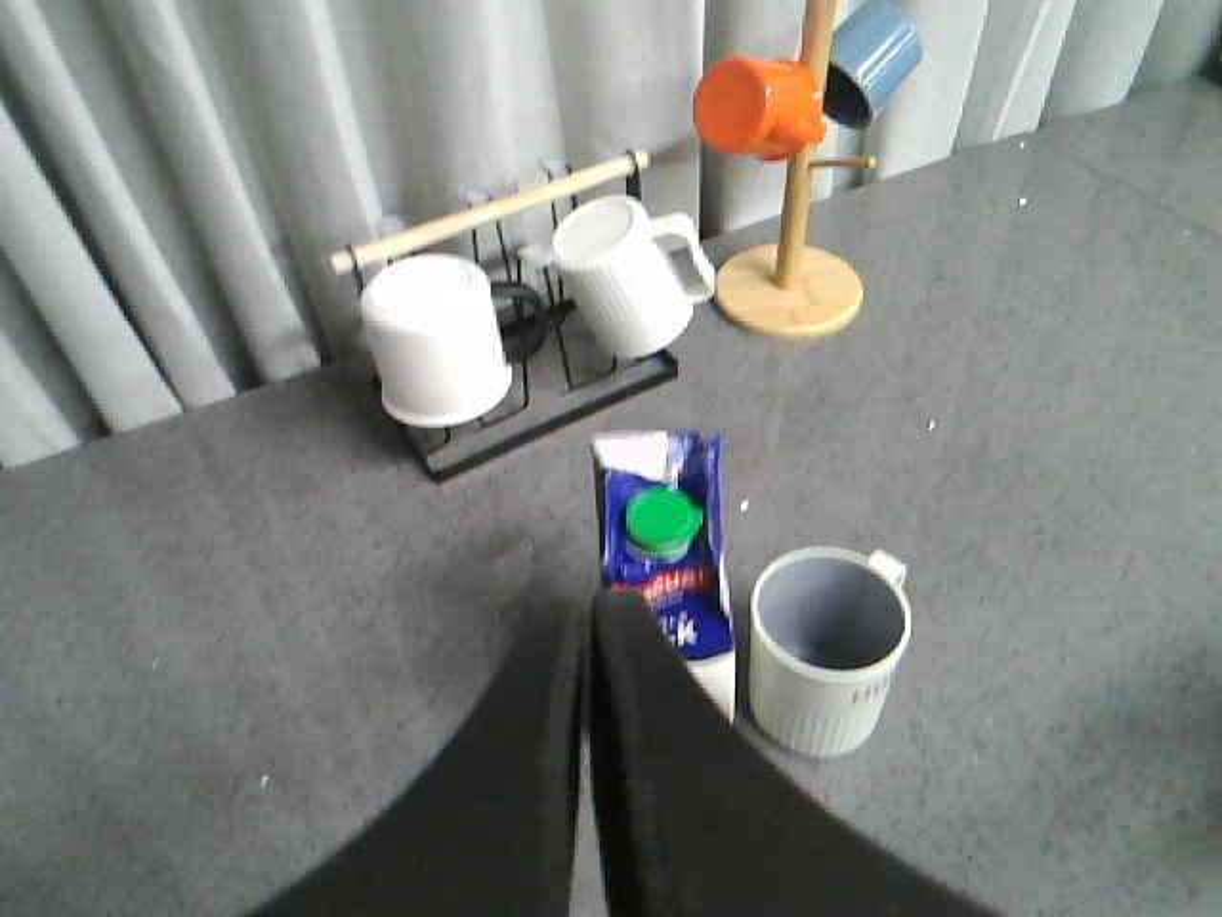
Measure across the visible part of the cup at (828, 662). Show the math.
Physical size: about 11.8 cm
Edge pixels: (826, 756), (832, 549)
Size in the image = sqrt((832 - 826)^2 + (756 - 549)^2) = 207 px
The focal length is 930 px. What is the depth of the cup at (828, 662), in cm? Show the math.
Depth = focal length * physical size / size in the image = 930 * 11.8 / 207 = 53.0 cm
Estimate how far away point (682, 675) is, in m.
0.09
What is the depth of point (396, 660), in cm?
60.9
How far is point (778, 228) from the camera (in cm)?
93.6
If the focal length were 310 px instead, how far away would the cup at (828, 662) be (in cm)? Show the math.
Depth = focal length * physical size / size in the image = 310 * 11.8 / 207 = 17.7 cm
